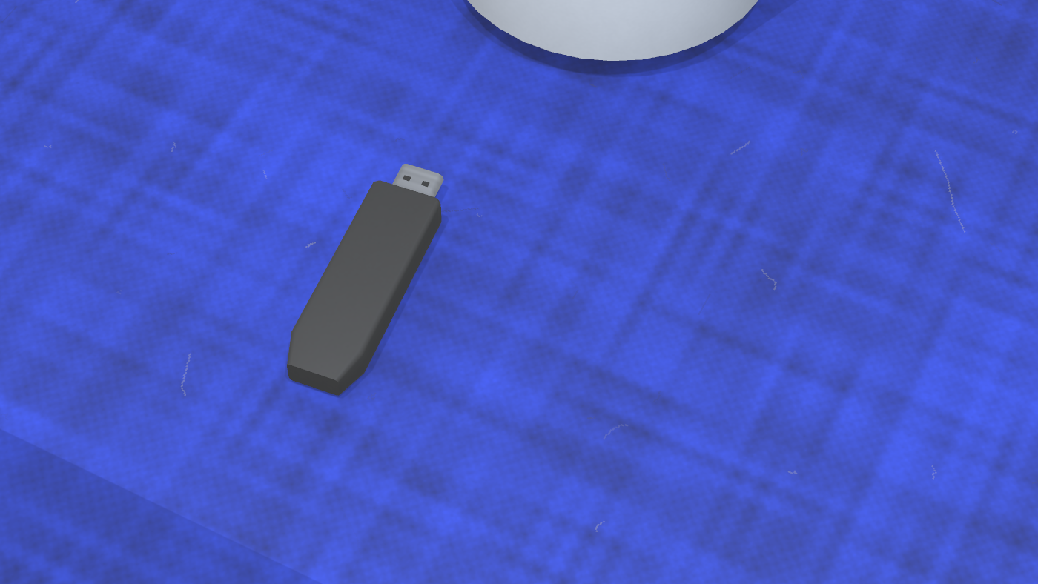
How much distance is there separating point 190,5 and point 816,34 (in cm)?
12.5

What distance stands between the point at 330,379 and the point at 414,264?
0.094 feet

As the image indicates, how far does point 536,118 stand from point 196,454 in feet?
0.307

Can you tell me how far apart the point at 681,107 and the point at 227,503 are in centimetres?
11.7

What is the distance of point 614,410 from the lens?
0.306 meters

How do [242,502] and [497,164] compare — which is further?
[497,164]

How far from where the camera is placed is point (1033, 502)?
297 millimetres

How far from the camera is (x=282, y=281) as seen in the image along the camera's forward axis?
1.052ft

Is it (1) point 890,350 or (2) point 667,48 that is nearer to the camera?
(1) point 890,350

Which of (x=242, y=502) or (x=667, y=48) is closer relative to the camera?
(x=242, y=502)

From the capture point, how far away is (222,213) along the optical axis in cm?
32.9

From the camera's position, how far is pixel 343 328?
30.7 centimetres

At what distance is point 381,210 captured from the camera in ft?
1.054

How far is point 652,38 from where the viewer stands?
34.0 centimetres

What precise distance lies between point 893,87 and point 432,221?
0.096 meters

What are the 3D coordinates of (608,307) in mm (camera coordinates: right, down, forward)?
(16, 3, 318)

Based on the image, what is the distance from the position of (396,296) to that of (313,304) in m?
0.015

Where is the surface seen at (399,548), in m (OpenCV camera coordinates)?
(-0.019, 0.042, 0.291)

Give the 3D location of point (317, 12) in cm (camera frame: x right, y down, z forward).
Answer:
(-4.0, -5.6, 35.8)

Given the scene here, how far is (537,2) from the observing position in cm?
33.6

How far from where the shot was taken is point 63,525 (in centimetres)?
29.3
